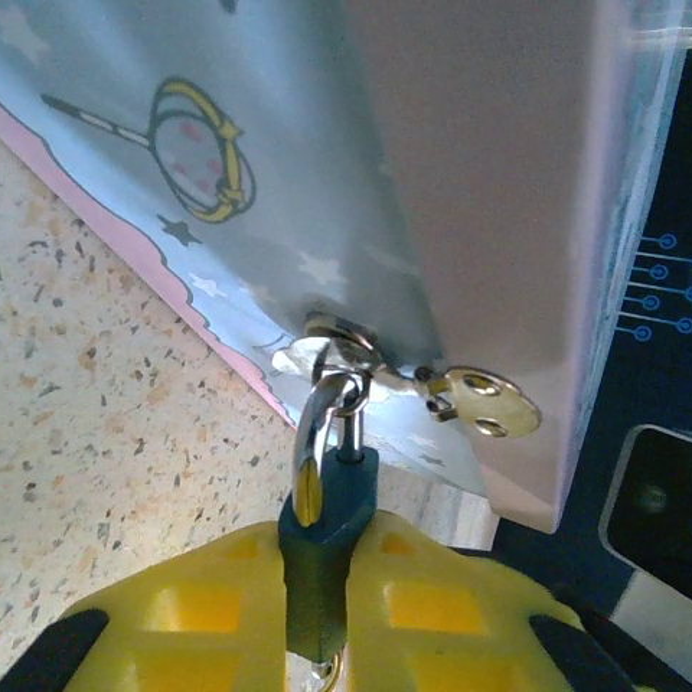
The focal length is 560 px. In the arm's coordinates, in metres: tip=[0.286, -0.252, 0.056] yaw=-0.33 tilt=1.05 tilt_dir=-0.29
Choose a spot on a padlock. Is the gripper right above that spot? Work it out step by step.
Padlock: pixel (329, 508)
Spot straight below the gripper: (126, 467)
Offset right in the picture ~ -0.005 m (measured parallel to the ground, though from here the point appears right of the landing spot)
Offset up in the picture ~ 0.015 m (measured parallel to the ground, though from here the point appears below the landing spot)
Picture right, in the arm's axes = (cos(yaw), sin(yaw)) = (cos(-0.33), sin(-0.33)) = (0.946, -0.324)
Picture up, in the arm's axes = (-sin(yaw), cos(yaw)) = (0.324, 0.946)
Move = offset right * picture right + offset up * picture up = -0.005 * (0.946, -0.324) + 0.015 * (0.324, 0.946) = (0.000, 0.016) m
Target = tip + move = (0.286, -0.252) + (0.000, 0.016) = (0.286, -0.236) m
Distance to move = sqrt(0.000**2 + 0.016**2) = 0.016 m
Lined up (within 0.02 m)? 0.016 < 0.02, so yes
